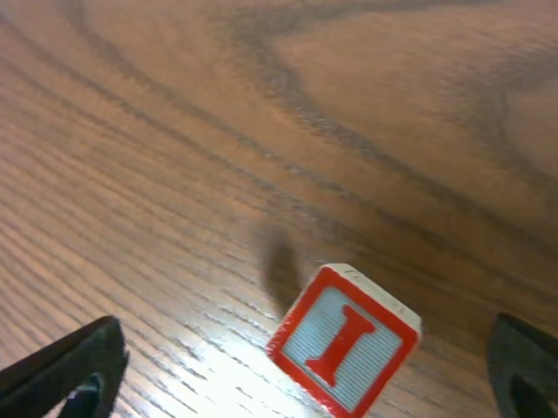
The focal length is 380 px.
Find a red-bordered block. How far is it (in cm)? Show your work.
Location: (345, 338)
Endpoints: (294, 304), (391, 377)
Apparent span = √((391 - 294)² + (377 - 304)²) = 121 px
Physical span ≈ 2.8 cm
Distance = focal length × physical span / apparent span = 380 × 2.8 / 121 = 8.8 cm
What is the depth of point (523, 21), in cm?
11.9
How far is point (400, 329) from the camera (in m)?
0.088
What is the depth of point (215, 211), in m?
0.142
